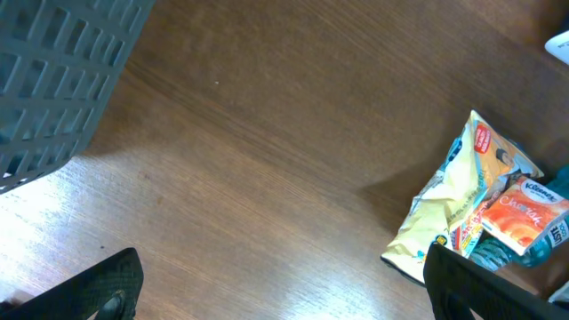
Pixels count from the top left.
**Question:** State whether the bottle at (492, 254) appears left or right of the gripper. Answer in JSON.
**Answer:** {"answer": "right"}

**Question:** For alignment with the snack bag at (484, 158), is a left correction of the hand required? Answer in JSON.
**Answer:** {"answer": false}

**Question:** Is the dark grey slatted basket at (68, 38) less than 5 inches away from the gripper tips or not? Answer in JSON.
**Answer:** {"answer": false}

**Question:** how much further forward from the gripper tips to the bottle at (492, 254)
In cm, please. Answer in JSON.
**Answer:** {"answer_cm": 19.5}

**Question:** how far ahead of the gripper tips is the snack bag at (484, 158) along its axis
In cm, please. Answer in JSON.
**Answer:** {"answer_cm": 20.1}

